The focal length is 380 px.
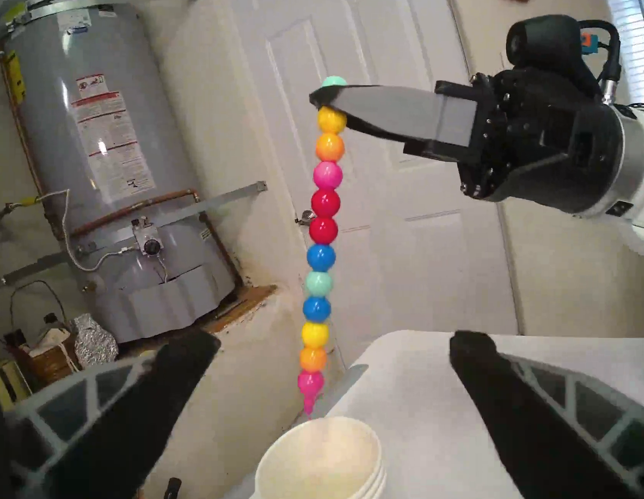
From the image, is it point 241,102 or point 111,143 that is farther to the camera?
point 241,102

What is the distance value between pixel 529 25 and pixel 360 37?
3.884 feet

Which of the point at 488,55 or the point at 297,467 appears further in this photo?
the point at 488,55

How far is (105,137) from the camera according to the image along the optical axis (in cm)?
128.8

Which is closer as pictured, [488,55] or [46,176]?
[488,55]

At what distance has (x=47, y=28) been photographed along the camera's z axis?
3.802 feet

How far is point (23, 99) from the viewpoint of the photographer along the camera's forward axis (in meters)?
1.206

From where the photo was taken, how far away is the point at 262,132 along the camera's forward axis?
5.029ft

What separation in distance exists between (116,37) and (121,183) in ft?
1.873

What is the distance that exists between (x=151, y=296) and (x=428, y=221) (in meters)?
1.036

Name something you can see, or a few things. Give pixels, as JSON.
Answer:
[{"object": "marker", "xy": [322, 245]}]

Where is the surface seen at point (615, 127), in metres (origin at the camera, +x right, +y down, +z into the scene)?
(0.167, -0.070, 0.189)

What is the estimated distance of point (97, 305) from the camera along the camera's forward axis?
138.9 centimetres

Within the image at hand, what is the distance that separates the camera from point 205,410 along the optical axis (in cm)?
130.5

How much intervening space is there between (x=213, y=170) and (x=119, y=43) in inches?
24.80

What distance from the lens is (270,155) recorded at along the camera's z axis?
5.094 feet

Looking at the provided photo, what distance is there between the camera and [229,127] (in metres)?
1.576

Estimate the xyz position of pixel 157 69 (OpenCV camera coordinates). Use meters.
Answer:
(-0.765, -0.836, 1.651)
